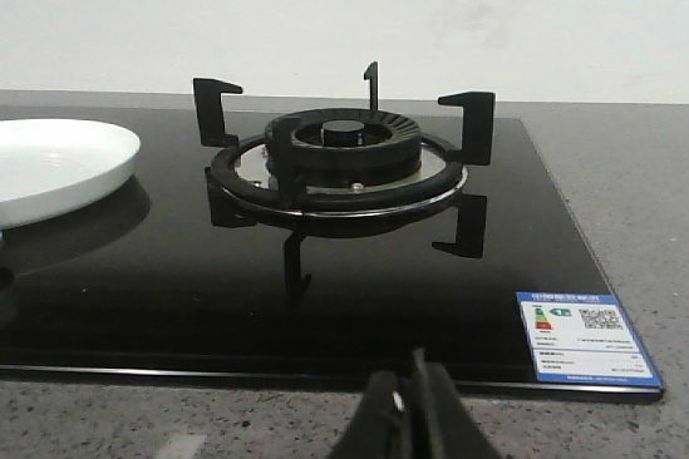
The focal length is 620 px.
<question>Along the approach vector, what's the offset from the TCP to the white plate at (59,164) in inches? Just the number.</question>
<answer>13.2</answer>
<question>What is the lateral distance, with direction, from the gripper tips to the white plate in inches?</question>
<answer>left: 9.7</answer>
